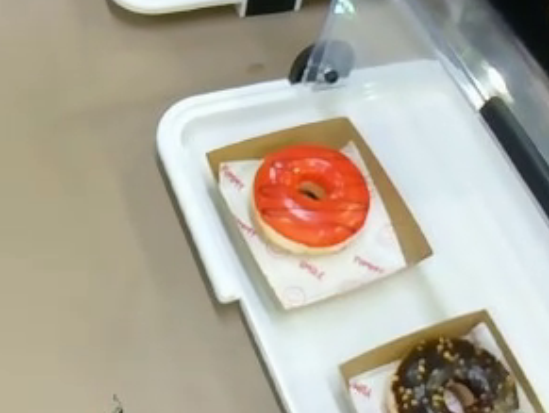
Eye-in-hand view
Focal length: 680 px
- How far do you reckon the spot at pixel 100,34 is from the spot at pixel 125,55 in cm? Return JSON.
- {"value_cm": 3.6}
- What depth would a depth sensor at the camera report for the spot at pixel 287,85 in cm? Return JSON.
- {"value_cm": 57.5}
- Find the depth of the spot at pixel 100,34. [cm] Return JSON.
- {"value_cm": 61.4}
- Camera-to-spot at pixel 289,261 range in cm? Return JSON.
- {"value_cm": 50.2}
